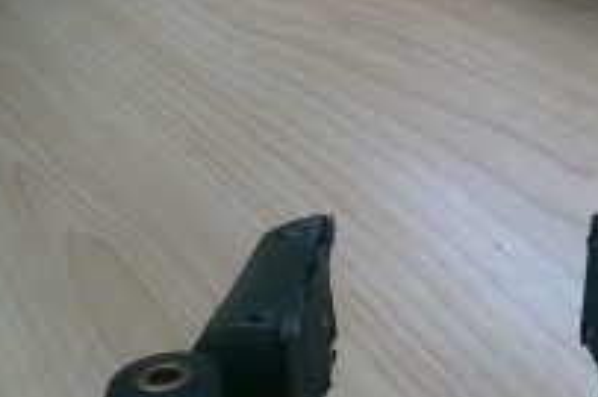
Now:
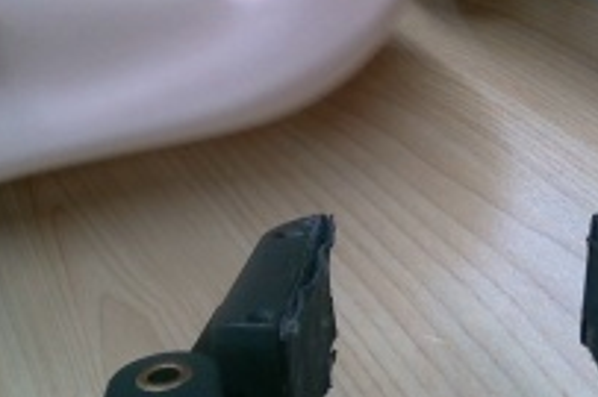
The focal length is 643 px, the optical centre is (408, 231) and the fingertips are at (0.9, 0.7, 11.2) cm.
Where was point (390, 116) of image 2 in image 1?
[326, 41]
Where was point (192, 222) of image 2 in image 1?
[151, 158]
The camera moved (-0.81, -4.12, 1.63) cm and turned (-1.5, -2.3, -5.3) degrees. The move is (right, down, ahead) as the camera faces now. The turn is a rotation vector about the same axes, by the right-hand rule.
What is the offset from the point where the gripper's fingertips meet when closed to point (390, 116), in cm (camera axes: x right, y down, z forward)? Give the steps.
Same point in image 1: (326, 41)
Lens distortion: small
Without the rotation = (326, 41) rotated by (1.5, 2.3, 5.3) degrees = (370, 18)
Shift in y = 18 - 116 = -98 px
Pixels from centre = 18 - 231 = -213 px
Depth = (focal length × move down - pixels from centre × move ahead) / shift = (643 × (-4.12) - (-213) × 1.63) / (-98) = (-2649.16 - (-347.19)) / (-98) = -2301.97 / (-98) = 23.5 cm
Right of the camera = (x - centre x) × depth / focal length = (390 - 408) × 23.5 / 643 = -0.7 cm
Down from the camera = (y - centre y) × depth / focal length = (116 - 231) × 23.5 / 643 = -4.2 cm
Offset = (right, down, depth) - fingertips = (-0.7, -4.2, 23.5) - (0.9, 0.7, 11.2) = (-1.6, -4.9, 12.3) cm
Is that point where the fingertips would close? no
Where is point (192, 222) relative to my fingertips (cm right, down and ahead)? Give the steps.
Same point in image 1: (151, 158)
Lens distortion: small
Without the rotation = (151, 158) rotated by (1.5, 2.3, 5.3) degrees = (188, 120)
Shift in y = 120 - 222 = -102 px
Pixels from centre = 120 - 231 = -111 px
Depth = (focal length × move down - pixels from centre × move ahead) / shift = (643 × (-4.12) - (-111) × 1.63) / (-102) = (-2649.16 - (-180.93)) / (-102) = -2468.23 / (-102) = 24.2 cm
Right of the camera = (x - centre x) × depth / focal length = (192 - 408) × 24.2 / 643 = -8.1 cm
Down from the camera = (y - centre y) × depth / focal length = (222 - 231) × 24.2 / 643 = -0.3 cm
Offset = (right, down, depth) - fingertips = (-8.1, -0.3, 24.2) - (0.9, 0.7, 11.2) = (-9.0, -1.0, 13.0) cm
Is that point where the fingertips would close? no
